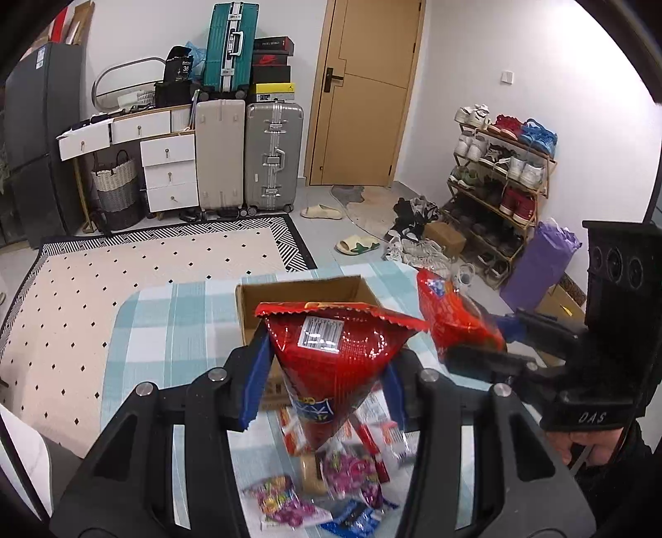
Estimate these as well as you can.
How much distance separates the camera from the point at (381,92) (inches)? That's 83.4 in.
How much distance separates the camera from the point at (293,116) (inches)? That's 60.7 in.
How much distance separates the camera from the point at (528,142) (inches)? That's 42.6 in.
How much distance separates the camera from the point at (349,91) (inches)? That's 80.0 in.
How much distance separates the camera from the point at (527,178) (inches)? That's 45.9 in.
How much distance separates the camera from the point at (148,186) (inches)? That's 58.2 in.
